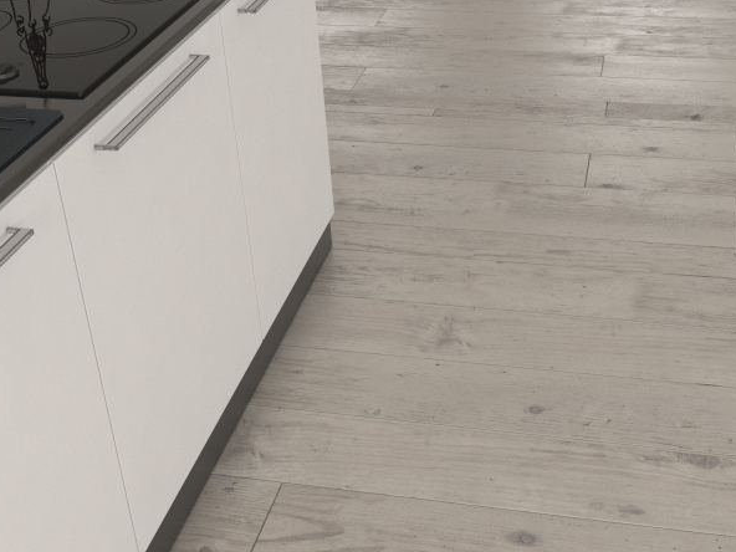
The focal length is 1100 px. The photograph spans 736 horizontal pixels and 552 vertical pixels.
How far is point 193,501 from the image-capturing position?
220 cm

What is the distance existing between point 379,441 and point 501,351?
40cm

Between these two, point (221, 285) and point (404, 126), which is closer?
point (221, 285)

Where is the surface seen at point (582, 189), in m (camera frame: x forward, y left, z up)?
(3.16, -0.62, 0.25)

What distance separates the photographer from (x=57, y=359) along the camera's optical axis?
162 centimetres

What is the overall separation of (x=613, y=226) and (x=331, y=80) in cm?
141

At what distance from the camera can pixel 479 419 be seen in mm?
2350

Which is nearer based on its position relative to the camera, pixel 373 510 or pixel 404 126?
pixel 373 510

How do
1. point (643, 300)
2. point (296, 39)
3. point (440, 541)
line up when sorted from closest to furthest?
point (440, 541) → point (296, 39) → point (643, 300)

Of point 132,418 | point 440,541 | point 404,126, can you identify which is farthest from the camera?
point 404,126

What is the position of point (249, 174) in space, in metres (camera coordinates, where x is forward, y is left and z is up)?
(2.29, 0.25, 0.21)

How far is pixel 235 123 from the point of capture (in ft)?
7.19

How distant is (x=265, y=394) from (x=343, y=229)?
28.3 inches

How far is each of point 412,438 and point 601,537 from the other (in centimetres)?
45

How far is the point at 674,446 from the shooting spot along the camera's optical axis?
2.24 meters

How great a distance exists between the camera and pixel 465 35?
4273 millimetres

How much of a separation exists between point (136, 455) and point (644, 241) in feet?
5.08

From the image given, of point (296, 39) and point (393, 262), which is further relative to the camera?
point (393, 262)

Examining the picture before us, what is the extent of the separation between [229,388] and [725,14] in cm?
294

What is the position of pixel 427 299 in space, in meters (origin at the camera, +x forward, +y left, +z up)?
(2.74, -0.15, -0.06)

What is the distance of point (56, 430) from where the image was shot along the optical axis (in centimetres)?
163

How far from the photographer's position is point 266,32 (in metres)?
2.31

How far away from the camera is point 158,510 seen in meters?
2.01
